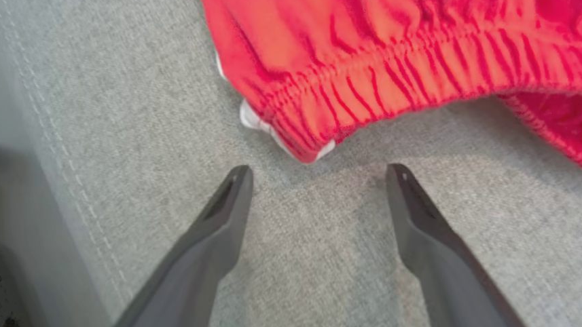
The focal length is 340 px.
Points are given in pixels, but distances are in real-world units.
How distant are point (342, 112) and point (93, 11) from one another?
11.4 centimetres

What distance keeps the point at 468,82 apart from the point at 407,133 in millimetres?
41

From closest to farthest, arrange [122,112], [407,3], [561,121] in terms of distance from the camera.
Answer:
[407,3]
[561,121]
[122,112]

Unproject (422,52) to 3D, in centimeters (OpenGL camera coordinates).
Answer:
(3.2, 2.7, -7.9)

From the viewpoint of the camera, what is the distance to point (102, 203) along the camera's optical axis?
123 millimetres

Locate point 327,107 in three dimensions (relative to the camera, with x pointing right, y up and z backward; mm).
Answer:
(9, 14, -83)

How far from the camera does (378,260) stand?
0.11m

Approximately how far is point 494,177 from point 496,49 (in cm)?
5.5

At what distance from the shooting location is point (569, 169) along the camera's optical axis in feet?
0.37

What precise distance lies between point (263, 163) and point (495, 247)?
3.21 inches

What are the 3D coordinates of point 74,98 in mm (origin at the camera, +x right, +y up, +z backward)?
(-83, 25, -129)

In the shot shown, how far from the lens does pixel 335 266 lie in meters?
0.11

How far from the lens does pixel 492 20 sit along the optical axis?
2.90 inches

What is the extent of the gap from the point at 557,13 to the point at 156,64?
12.6 centimetres

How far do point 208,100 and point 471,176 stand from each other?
95 mm

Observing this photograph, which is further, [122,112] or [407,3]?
[122,112]

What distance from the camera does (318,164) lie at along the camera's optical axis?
11.3 centimetres

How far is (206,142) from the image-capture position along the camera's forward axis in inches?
4.64

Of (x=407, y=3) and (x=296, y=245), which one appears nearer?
(x=407, y=3)

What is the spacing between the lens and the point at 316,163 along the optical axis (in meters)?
0.11

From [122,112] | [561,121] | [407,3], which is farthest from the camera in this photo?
[122,112]

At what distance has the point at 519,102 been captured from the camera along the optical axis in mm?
91
